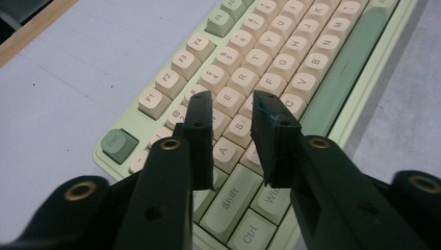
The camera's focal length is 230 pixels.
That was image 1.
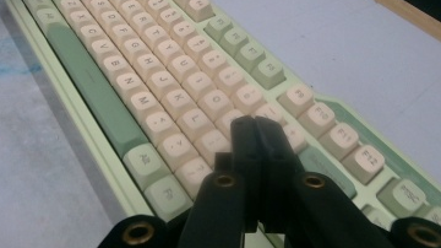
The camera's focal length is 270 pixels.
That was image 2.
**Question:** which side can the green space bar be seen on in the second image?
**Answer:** left

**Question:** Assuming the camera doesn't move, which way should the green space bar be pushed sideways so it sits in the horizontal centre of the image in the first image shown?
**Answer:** left

